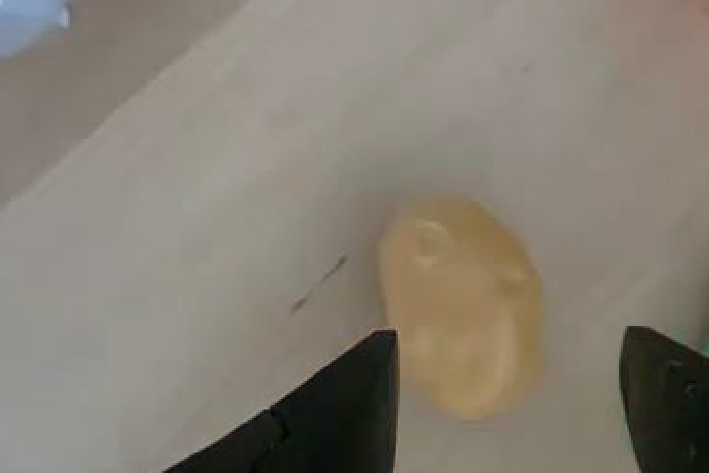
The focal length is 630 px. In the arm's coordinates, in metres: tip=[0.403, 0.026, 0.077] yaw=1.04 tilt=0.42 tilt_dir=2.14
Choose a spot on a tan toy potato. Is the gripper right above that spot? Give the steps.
Tan toy potato: at (459, 278)
Where the gripper would land: (442, 328)
Gap right in the picture ≈ 0.005 m
Gap up in the picture ≈ 0.012 m
Picture right, in the arm's axes = (cos(yaw), sin(yaw)) = (cos(1.04), sin(1.04)) = (0.506, 0.862)
Picture up, in the arm's axes = (-sin(yaw), cos(yaw)) = (-0.862, 0.506)
Move = gap right · picture right + gap up · picture up = 0.005 · (0.506, 0.862) + 0.012 · (-0.862, 0.506) = (-0.008, 0.010) m
Goal = tip + move = (0.403, 0.026) + (-0.008, 0.010) = (0.395, 0.036) m
Length of the move = √((-0.008)² + 0.010²) = 0.013 m
Lined up (within 0.02 m)? 0.013 < 0.02, so yes
